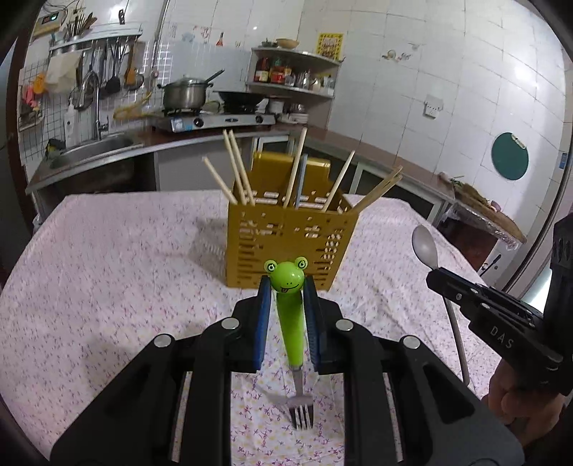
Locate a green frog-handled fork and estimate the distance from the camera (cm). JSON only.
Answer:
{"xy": [291, 315], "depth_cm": 12.4}

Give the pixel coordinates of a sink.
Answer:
(93,147)

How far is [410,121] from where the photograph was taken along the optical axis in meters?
1.34

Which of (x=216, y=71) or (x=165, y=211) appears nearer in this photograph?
(x=165, y=211)

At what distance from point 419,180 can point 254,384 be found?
1186mm

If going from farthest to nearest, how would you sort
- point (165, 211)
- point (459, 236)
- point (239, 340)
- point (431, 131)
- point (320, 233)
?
point (431, 131) → point (459, 236) → point (165, 211) → point (320, 233) → point (239, 340)

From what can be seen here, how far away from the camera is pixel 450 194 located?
3.117 ft

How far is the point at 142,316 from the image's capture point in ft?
0.71

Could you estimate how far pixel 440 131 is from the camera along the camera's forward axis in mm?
1217

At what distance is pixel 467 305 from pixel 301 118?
1962 mm

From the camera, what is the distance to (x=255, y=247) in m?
0.26

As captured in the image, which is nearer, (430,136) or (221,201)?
(221,201)

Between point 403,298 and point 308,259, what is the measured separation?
7.65 inches

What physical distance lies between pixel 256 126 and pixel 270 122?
120 millimetres

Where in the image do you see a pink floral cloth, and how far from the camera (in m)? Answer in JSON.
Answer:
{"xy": [107, 269], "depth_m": 0.252}

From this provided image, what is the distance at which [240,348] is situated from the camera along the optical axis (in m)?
0.07

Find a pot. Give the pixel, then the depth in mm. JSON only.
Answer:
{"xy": [184, 95], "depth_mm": 894}

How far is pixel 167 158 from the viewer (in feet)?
2.91

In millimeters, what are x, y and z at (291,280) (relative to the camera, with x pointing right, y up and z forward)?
(3, -27, 114)

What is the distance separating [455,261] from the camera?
0.44m

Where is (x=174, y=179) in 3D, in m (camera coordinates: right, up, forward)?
(-0.553, 0.248, 0.981)

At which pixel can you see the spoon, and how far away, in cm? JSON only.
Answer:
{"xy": [424, 247], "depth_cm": 17.7}

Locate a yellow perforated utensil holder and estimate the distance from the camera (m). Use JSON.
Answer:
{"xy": [290, 240], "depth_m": 0.262}
